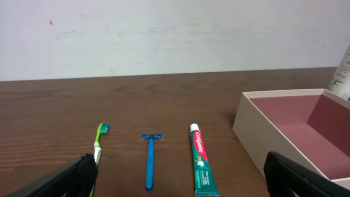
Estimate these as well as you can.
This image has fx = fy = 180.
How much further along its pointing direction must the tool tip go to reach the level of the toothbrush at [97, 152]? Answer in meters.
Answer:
I'd say 0.162m.
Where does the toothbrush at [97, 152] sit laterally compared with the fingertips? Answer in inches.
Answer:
Roughly 5.4in left.
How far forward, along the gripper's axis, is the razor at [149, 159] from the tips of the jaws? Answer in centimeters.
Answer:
Around 14.5cm to go.
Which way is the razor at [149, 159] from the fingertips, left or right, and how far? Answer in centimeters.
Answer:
4.5cm left, approximately.
